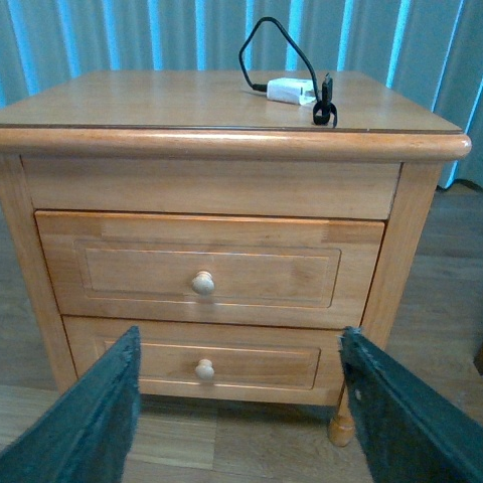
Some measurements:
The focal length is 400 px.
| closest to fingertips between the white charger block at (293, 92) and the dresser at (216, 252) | the dresser |
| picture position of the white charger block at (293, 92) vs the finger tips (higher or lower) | higher |
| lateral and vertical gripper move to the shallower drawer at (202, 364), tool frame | 0.7 centimetres left and 33.0 centimetres down |
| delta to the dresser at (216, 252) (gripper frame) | 0.8 centimetres right, 15.6 centimetres down and 30.2 centimetres forward |
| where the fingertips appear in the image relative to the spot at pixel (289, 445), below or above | above |
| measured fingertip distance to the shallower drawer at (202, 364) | 44.8 centimetres |
